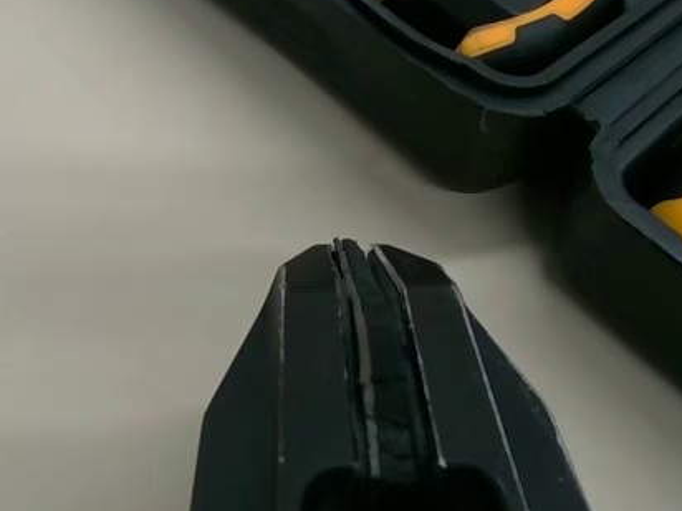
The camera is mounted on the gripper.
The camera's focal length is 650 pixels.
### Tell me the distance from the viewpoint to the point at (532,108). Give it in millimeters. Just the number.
123

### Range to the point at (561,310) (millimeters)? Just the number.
124

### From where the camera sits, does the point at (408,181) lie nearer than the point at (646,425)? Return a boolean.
false

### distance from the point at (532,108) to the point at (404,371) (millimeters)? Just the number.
77

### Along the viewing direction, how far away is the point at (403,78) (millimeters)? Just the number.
136

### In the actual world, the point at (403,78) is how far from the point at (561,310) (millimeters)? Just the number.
57

